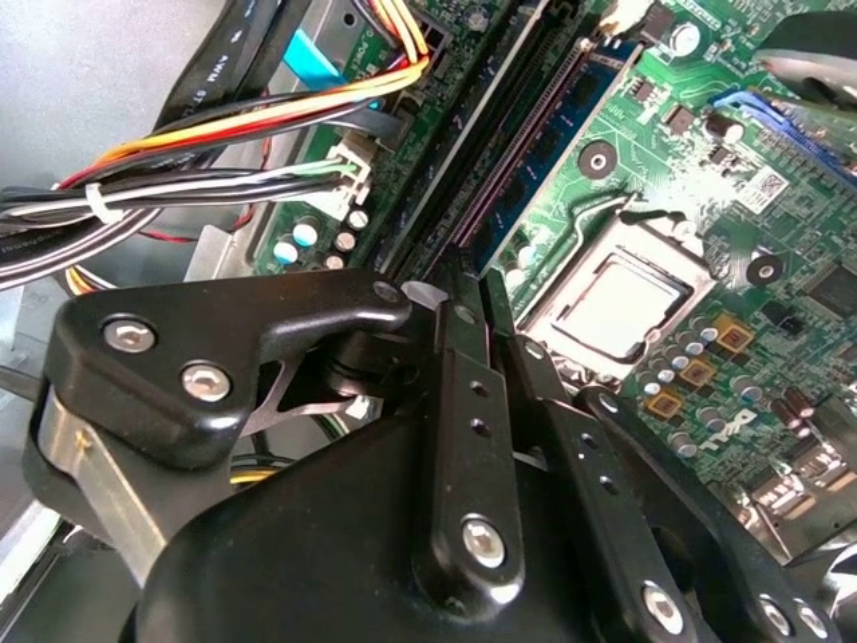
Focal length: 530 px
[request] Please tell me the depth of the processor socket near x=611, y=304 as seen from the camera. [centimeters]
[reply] 18.5 cm from the camera.
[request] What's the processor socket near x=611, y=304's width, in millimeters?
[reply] That'd be about 54 mm.
